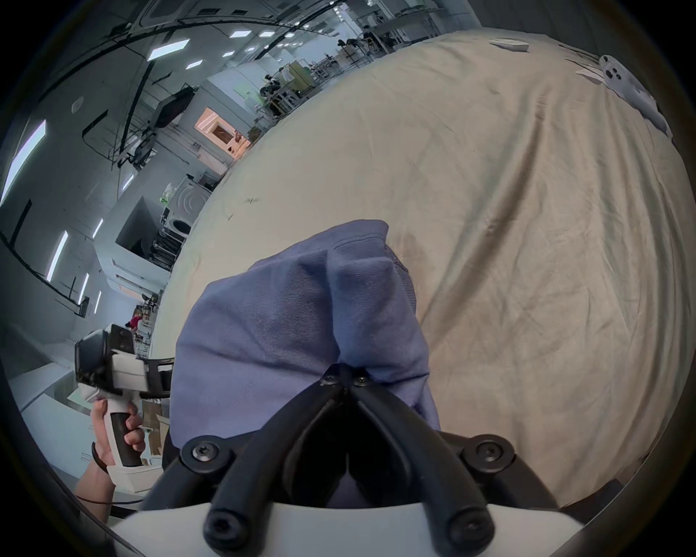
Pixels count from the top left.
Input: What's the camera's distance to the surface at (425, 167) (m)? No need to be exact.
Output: Depth: 0.13 metres.
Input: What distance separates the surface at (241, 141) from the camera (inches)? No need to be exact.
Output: Approximately 211 inches.
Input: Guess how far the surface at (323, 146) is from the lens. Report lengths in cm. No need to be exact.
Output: Approximately 26 centimetres.
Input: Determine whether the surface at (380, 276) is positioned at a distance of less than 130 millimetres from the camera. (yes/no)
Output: Yes
